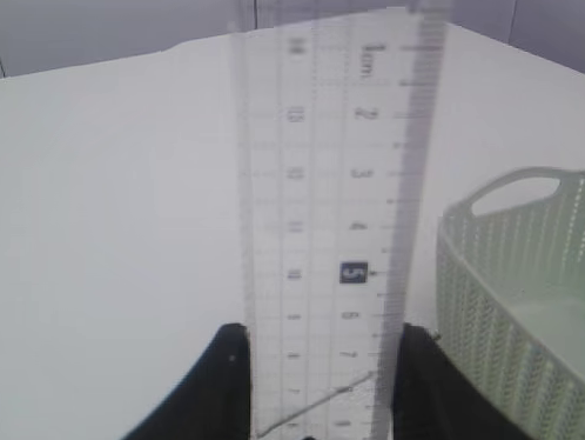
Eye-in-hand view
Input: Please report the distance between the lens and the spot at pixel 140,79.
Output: Roughly 691 millimetres.
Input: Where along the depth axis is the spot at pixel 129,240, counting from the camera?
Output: Roughly 438 millimetres.
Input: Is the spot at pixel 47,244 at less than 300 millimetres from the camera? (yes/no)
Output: No.
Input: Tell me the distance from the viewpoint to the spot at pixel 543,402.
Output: Roughly 245 millimetres.
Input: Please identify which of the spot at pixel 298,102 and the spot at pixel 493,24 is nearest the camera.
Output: The spot at pixel 298,102.
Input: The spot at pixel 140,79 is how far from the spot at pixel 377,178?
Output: Roughly 639 millimetres.
